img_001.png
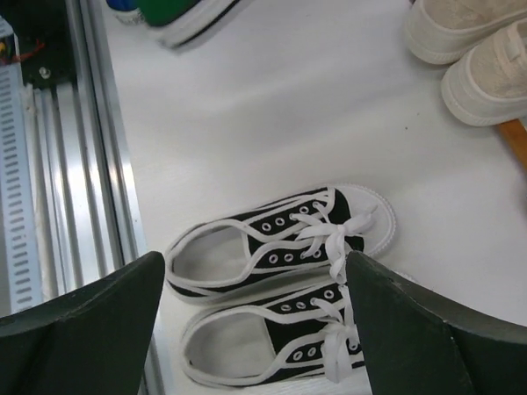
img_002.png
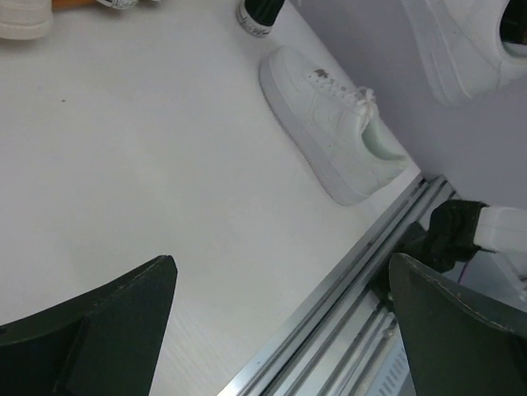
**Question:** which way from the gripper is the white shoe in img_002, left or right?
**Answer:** left

